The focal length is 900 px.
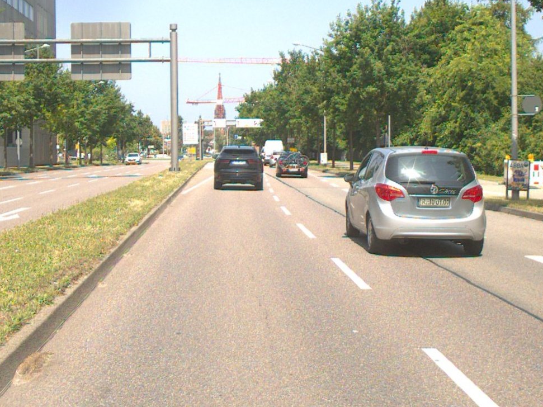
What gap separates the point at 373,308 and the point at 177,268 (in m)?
3.46

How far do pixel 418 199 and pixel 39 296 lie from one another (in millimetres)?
6520

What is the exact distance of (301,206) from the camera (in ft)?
81.4

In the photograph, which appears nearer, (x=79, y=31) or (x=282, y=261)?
(x=282, y=261)

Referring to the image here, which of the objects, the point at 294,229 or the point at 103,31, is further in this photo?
the point at 103,31

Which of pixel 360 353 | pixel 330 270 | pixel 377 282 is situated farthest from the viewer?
pixel 330 270

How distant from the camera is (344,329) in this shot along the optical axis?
788 cm

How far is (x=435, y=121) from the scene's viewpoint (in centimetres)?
6399

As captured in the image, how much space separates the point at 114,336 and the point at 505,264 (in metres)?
6.84

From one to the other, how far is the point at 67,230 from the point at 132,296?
4643 millimetres

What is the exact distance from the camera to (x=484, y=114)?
204 ft

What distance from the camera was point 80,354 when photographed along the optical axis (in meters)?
6.67

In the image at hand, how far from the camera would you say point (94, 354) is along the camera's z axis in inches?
266

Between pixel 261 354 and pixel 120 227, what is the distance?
786 cm

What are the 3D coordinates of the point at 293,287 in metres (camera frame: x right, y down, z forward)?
(0.24, 0.89, 10.15)

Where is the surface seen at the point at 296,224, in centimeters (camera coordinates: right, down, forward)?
(52, 40, 1866)

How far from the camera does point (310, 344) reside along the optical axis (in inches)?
285

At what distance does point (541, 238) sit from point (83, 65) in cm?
3640

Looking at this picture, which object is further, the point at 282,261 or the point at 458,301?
the point at 282,261

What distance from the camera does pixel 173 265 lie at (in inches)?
467

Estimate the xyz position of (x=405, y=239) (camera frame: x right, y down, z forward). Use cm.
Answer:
(190, 48, 1297)

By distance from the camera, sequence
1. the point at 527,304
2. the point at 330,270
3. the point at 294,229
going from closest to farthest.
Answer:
the point at 527,304 < the point at 330,270 < the point at 294,229

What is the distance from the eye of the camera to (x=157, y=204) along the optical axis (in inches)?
849
